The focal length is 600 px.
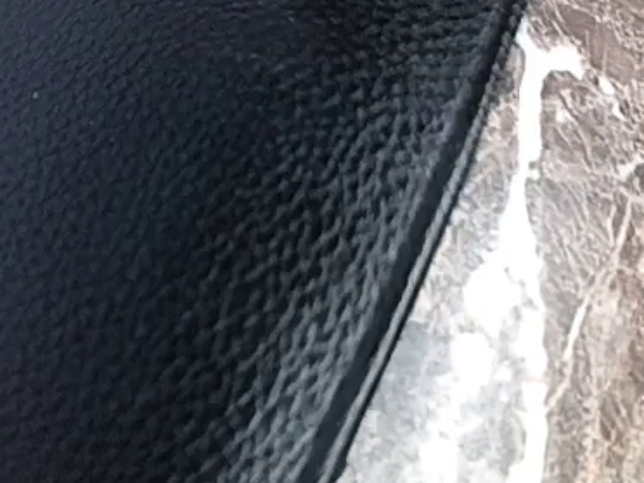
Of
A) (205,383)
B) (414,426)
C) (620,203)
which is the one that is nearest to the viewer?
(205,383)

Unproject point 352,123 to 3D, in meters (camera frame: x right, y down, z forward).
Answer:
(0.005, -0.018, 0.089)

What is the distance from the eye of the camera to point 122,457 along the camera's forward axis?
7.7 cm

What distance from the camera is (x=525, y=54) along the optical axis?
13.5cm

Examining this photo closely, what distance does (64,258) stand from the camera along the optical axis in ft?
0.273

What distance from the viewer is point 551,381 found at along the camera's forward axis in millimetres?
114

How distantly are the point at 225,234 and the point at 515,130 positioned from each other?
0.249 ft

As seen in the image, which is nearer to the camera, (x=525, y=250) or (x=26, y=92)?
(x=26, y=92)

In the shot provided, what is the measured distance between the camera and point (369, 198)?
86 mm

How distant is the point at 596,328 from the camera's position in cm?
11.9

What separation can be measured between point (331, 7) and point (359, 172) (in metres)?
0.031

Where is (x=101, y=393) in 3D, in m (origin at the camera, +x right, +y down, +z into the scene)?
(-0.031, 0.021, 0.078)

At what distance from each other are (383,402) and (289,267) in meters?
0.039

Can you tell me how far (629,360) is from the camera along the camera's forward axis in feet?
0.387

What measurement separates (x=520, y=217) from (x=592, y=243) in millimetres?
19

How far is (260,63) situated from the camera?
0.301ft

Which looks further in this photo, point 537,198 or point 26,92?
point 537,198

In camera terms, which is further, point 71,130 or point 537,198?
point 537,198

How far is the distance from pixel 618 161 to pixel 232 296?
4.00 inches

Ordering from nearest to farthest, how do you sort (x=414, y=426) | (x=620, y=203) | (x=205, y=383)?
(x=205, y=383), (x=414, y=426), (x=620, y=203)

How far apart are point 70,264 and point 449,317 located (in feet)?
0.231

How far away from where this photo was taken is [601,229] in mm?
125

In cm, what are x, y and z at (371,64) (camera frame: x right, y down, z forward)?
(0.8, -2.8, 9.2)
